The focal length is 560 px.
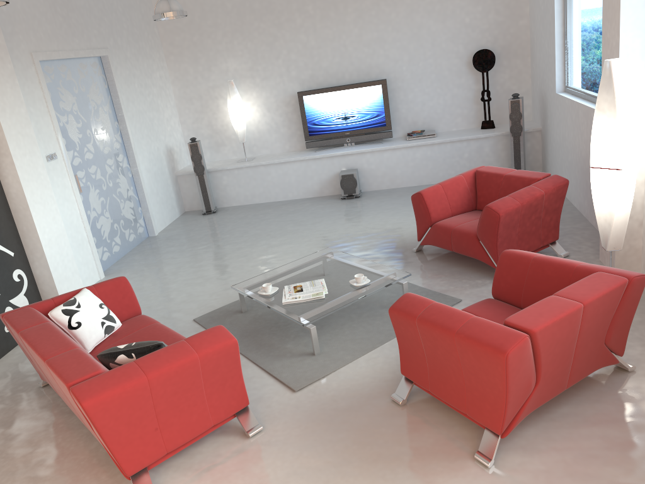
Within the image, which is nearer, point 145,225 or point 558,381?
point 558,381

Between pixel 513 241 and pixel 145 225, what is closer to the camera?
pixel 513 241

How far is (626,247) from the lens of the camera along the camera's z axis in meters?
4.54

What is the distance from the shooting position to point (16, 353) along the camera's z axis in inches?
197

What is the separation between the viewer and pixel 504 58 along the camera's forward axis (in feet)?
26.7

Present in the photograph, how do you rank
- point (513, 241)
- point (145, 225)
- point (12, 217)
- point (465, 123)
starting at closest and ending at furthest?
1. point (513, 241)
2. point (12, 217)
3. point (145, 225)
4. point (465, 123)

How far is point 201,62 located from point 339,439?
7.10 m

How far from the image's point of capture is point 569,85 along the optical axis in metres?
6.67

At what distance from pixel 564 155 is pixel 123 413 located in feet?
18.9

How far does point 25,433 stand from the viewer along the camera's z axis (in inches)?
150

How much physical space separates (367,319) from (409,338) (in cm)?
129

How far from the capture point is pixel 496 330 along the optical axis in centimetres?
275

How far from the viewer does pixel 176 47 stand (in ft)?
28.8

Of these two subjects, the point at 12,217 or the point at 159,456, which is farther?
the point at 12,217

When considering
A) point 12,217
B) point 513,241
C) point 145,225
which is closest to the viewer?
point 513,241

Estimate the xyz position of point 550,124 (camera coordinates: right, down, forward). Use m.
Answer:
(2.95, -1.52, 7.23)

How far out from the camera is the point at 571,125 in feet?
20.5

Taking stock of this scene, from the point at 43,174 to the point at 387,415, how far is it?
411 centimetres

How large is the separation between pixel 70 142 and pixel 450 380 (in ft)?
17.2

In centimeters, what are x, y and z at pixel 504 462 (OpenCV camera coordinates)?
(95, 114, 290)

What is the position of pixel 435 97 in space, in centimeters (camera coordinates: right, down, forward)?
(171, -219, 846)

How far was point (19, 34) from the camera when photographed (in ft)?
18.3

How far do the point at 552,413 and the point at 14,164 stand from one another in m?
4.84
